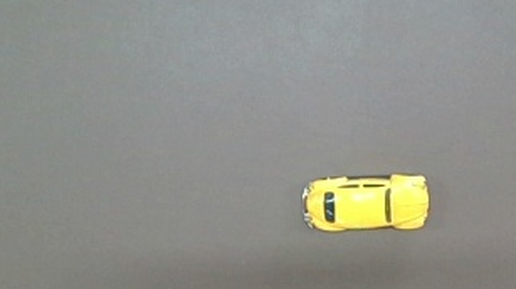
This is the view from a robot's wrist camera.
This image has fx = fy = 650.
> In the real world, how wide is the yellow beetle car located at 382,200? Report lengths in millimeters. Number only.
45
